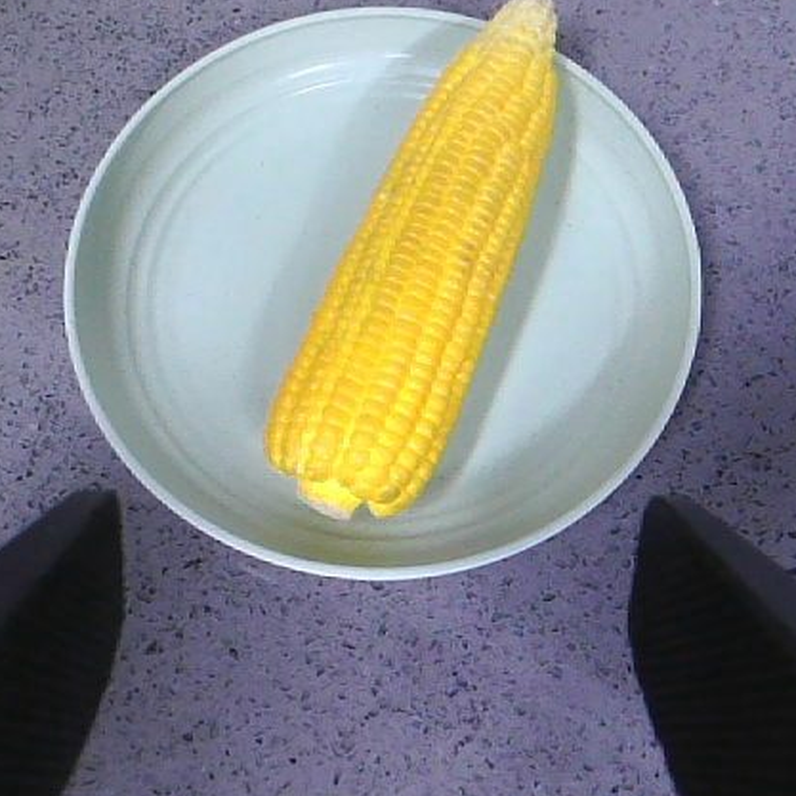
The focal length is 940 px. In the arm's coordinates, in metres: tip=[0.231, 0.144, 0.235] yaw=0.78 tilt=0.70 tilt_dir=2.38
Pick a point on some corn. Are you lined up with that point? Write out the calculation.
Corn: pixel (367, 409)
Spot straight below the gripper: (384, 613)
Gap right in the image ≈ -0.005 m
Gap up in the image ≈ 0.050 m
Image right, in the arm's axes = (cos(yaw), sin(yaw)) = (cos(0.78), sin(0.78)) = (0.711, 0.703)
Image up, in the arm's axes = (-sin(yaw), cos(yaw)) = (-0.703, 0.711)
Move = gap right × image right + gap up × image up = -0.005 × (0.711, 0.703) + 0.050 × (-0.703, 0.711) = (-0.039, 0.032) m
New position = tip + move = (0.231, 0.144) + (-0.039, 0.032) = (0.192, 0.176) m
Length of the move = √((-0.039)² + 0.032²) = 0.050 m
Lined up (within 0.02 m)? 0.050 ≥ 0.02, so no
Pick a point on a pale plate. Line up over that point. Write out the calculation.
Pale plate: pixel (222, 209)
Spot straight below the gripper: (384, 613)
Gap right in the image ≈ -0.057 m
Gap up in the image ≈ 0.131 m
Image right, in the arm's axes = (cos(yaw), sin(yaw)) = (cos(0.78), sin(0.78)) = (0.711, 0.703)
Image up, in the arm's axes = (-sin(yaw), cos(yaw)) = (-0.703, 0.711)
Move = gap right × image right + gap up × image up = -0.057 × (0.711, 0.703) + 0.131 × (-0.703, 0.711) = (-0.133, 0.053) m
New position = tip + move = (0.231, 0.144) + (-0.133, 0.053) = (0.098, 0.197) m
Length of the move = √((-0.133)² + 0.053²) = 0.143 m
Lined up before moving (within 0.02 m)? 0.143 ≥ 0.02, so no
